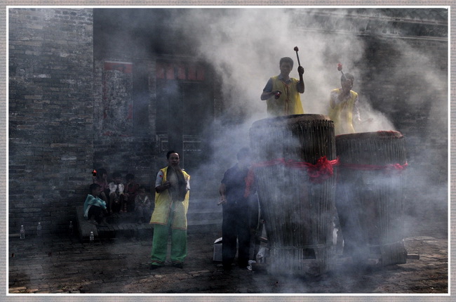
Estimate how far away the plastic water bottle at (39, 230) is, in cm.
837.5
